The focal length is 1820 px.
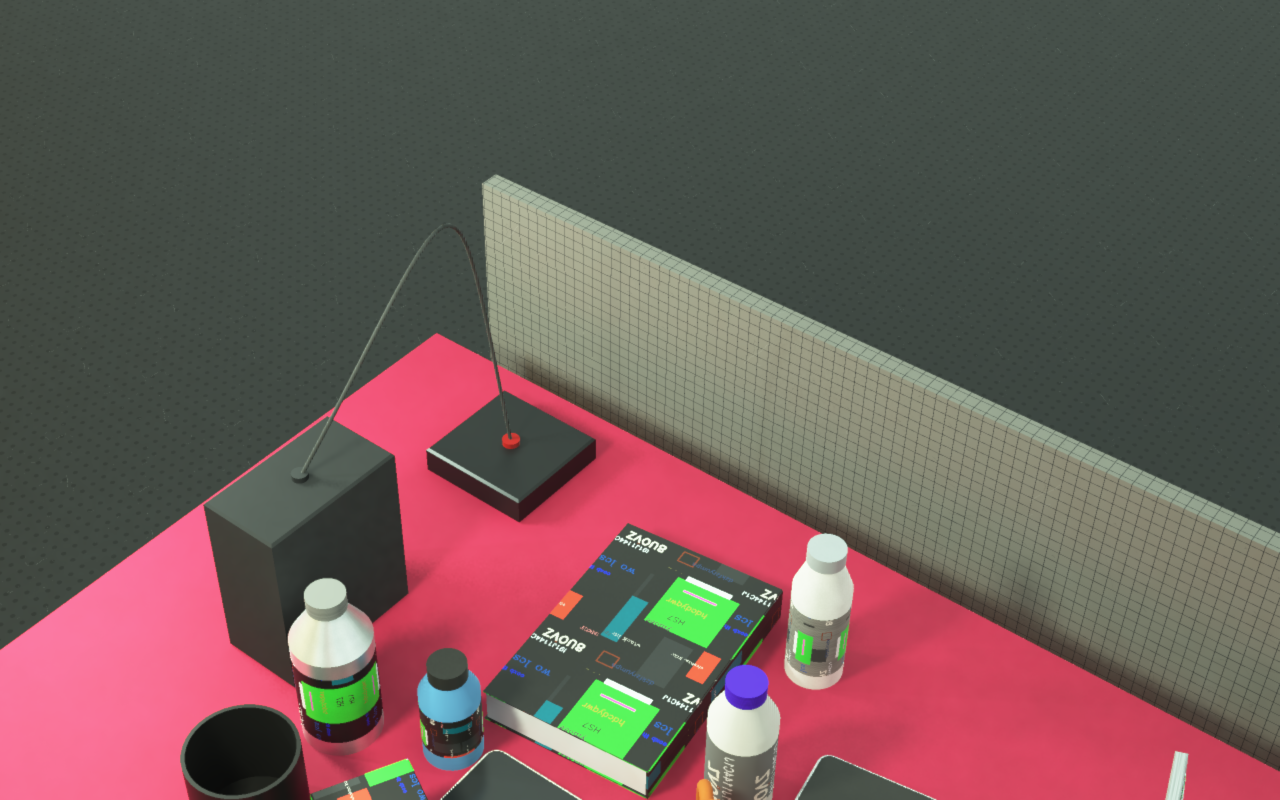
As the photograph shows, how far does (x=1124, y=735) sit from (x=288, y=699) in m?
0.645

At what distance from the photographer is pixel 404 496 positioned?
1.583 meters

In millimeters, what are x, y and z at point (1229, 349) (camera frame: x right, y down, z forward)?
(945, -81, 2914)

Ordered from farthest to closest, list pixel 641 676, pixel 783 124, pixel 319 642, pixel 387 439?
pixel 783 124, pixel 387 439, pixel 641 676, pixel 319 642

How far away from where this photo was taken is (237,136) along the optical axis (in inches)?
131.59

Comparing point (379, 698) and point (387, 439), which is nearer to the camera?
point (379, 698)

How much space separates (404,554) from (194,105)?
2172mm

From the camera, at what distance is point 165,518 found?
2.585m

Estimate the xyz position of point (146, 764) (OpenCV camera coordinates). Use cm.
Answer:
(-36.9, 27.3, 135.9)

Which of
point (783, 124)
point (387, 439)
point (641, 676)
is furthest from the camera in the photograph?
point (783, 124)

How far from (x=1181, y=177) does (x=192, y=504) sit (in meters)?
1.844

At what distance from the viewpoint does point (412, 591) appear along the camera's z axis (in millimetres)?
1497

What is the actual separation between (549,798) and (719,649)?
180 millimetres

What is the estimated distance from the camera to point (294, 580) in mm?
1355

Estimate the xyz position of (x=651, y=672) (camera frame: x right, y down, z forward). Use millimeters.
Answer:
(9, 209, 1393)

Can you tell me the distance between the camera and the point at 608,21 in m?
3.688

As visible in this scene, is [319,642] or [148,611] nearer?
[319,642]

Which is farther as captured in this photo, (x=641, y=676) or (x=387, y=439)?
(x=387, y=439)

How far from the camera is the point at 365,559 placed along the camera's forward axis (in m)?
1.420

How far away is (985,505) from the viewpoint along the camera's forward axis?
154.3 centimetres

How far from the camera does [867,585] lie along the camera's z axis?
1.510 m

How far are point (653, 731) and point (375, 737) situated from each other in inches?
8.37

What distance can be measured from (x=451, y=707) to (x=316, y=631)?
0.367 feet
